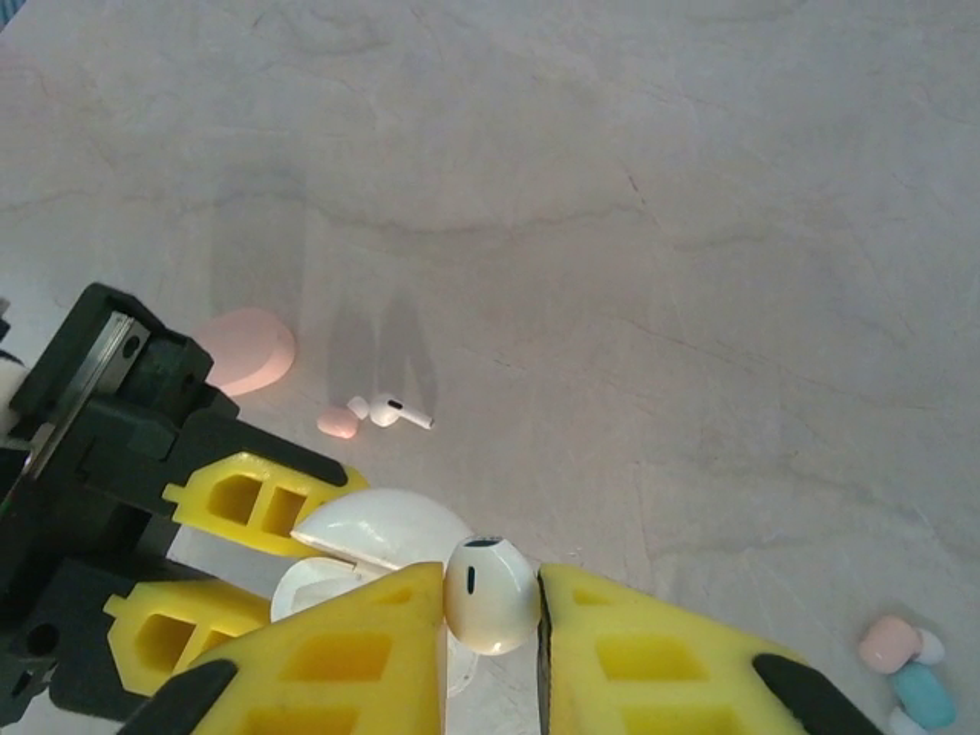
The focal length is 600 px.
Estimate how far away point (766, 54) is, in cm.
31.3
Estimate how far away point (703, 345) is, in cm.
28.0
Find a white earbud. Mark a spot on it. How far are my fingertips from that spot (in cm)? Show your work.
Where the fingertips would meet: at (492, 596), depth ~ 9.3 cm
White earbud: at (492, 593), depth ~ 8.0 cm
Ahead = object depth - fingertip depth = 8.0 - 9.3 = -1.3 cm
Right of the fingertips ~ 0.0 cm
Down from the fingertips ~ -0.5 cm
Total distance = sqrt(ahead**2 + right**2 + down**2) = sqrt((-1.3)**2 + 0.0**2 + (-0.5)**2) = 1.4 cm
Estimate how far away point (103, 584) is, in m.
0.12
